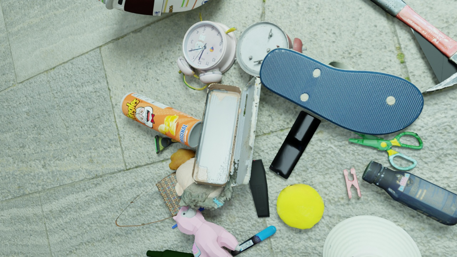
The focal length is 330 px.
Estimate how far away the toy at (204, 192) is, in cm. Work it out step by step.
Edge pixels: (176, 179), (232, 180)
Actual size across the view ≈ 12.2 cm
Apparent size = sqrt((232 - 176)^2 + (180 - 179)^2) = 56 px
Distance from the camera = focal length * actual size / apparent size = 330 * 12.2 / 56 = 71.9 cm
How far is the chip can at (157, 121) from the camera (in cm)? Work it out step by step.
Edge pixels: (120, 102), (199, 137)
Actual size across the view ≈ 19.7 cm
Apparent size = sqrt((199 - 120)^2 + (137 - 102)^2) = 86 px
Distance from the camera = focal length * actual size / apparent size = 330 * 19.7 / 86 = 75.6 cm
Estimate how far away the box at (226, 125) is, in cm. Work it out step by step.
Edge pixels: (233, 85), (220, 186)
Actual size across the view ≈ 20.0 cm
Apparent size = sqrt((233 - 220)^2 + (186 - 85)^2) = 102 px
Distance from the camera = focal length * actual size / apparent size = 330 * 20.0 / 102 = 64.7 cm
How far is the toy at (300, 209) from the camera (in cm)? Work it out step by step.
Edge pixels: (276, 206), (324, 206)
Actual size across the view ≈ 9.6 cm
Apparent size = 324 - 276 = 48 px
Distance from the camera = focal length * actual size / apparent size = 330 * 9.6 / 48 = 66.0 cm
